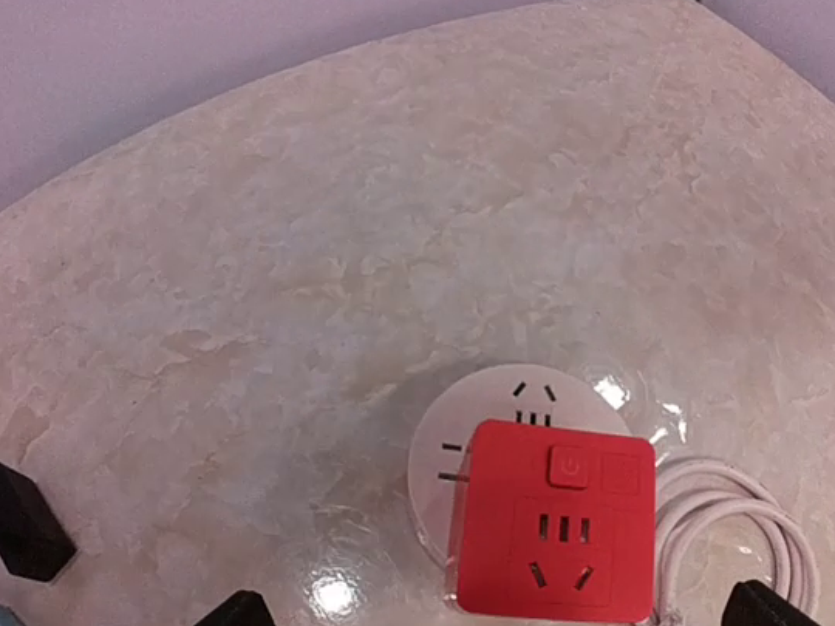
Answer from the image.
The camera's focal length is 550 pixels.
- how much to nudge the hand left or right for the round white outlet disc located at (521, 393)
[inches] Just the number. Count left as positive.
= -0.5
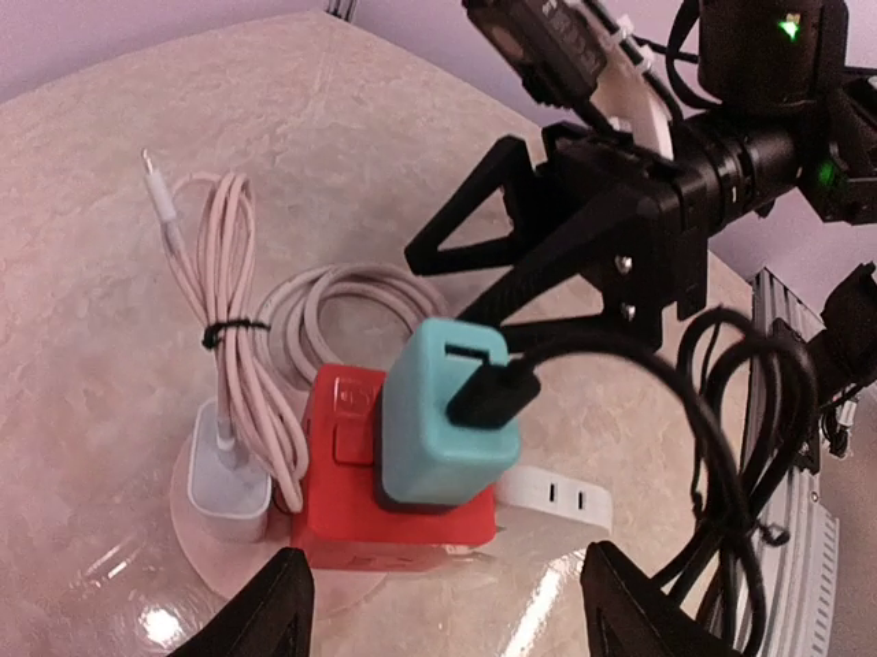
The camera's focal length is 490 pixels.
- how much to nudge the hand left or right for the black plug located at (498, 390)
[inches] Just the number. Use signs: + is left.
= -0.4
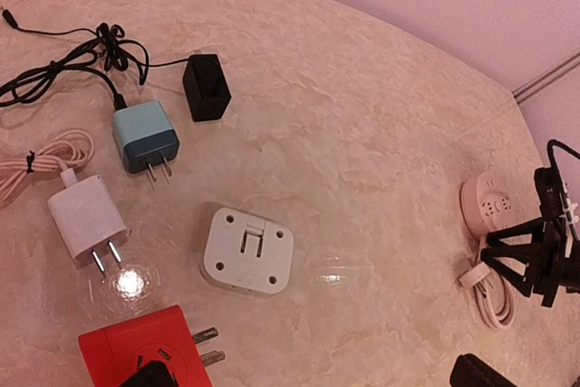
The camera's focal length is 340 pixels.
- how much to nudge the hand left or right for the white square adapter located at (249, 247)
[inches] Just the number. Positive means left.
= 1.6
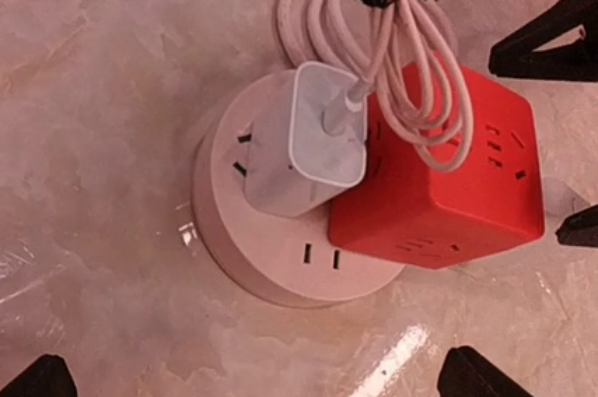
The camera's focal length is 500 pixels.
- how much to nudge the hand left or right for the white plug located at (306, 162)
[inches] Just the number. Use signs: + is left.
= -0.6
